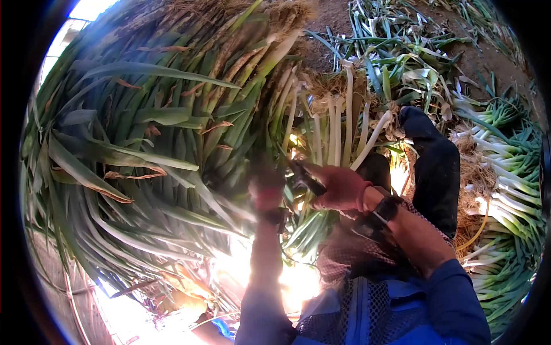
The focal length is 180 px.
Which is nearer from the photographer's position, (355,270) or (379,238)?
(379,238)

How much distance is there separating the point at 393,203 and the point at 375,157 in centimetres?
19.1

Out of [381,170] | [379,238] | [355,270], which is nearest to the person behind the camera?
[379,238]

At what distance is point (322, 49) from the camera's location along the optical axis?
31.46 inches

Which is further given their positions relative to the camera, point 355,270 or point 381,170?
point 381,170

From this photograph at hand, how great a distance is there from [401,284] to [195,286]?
60.87 inches

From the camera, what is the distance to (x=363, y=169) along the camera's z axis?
1.420 feet

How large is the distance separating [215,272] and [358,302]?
1396 millimetres

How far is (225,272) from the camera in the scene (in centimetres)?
123.0

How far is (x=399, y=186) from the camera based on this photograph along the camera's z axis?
2.240ft

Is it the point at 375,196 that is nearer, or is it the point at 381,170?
the point at 375,196

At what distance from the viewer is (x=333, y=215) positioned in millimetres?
509

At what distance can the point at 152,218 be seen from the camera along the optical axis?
291 mm

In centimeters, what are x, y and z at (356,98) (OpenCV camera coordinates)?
(21.6, -23.9, 48.1)

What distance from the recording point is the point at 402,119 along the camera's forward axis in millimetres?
559

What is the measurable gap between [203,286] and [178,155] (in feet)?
4.642

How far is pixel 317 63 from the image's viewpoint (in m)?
0.813

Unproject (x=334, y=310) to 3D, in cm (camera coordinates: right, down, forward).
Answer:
(8.2, 23.5, 23.1)

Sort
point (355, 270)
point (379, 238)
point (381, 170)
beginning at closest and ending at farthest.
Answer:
point (379, 238) < point (355, 270) < point (381, 170)

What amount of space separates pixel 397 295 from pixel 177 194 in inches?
19.62

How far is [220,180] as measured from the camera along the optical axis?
0.456 meters

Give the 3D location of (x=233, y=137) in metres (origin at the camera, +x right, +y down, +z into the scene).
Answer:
(-0.138, -0.095, 0.432)

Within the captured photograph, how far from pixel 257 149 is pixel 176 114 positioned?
25.6cm
